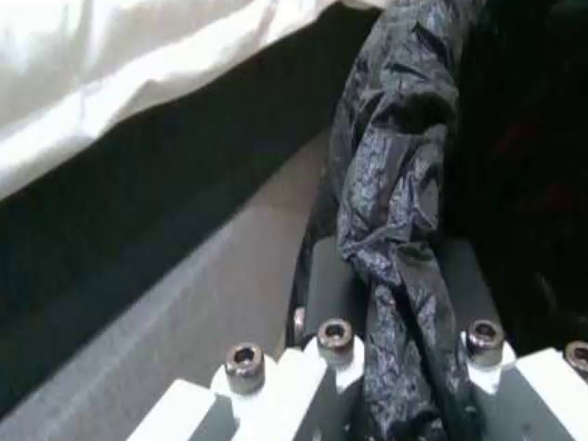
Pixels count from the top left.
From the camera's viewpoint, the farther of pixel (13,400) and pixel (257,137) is pixel (257,137).
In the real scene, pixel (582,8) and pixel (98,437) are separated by 39.1 cm, point to point.
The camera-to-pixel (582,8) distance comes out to 15.2 cm.
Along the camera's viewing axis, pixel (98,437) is 37.9 cm out.
